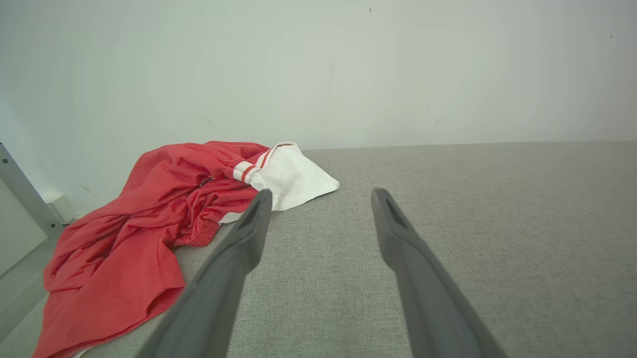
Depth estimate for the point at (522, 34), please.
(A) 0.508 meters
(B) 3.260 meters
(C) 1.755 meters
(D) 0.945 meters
A
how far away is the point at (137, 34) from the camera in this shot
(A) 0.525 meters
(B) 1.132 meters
A
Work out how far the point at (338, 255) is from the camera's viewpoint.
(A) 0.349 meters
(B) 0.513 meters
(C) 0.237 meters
C
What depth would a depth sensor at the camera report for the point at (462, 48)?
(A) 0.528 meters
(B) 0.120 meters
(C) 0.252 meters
A
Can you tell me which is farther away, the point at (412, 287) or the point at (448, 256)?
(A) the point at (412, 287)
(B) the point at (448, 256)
B
